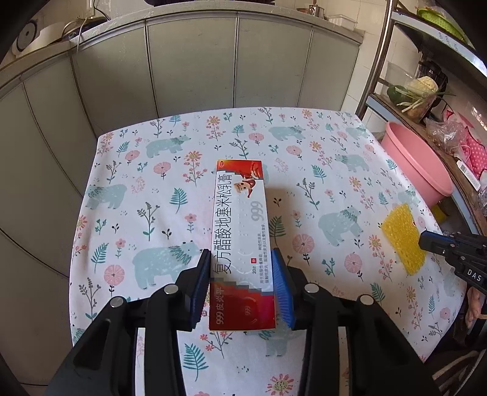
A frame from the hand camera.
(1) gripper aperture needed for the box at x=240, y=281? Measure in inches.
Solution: About 1.5 inches.
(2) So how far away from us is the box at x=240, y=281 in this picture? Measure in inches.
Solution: Depth: 4.2 inches.
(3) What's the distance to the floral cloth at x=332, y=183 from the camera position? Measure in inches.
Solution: The camera is 8.7 inches from the floral cloth at x=332, y=183.
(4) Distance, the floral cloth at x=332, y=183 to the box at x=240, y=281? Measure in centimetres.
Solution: Approximately 17.9 centimetres.
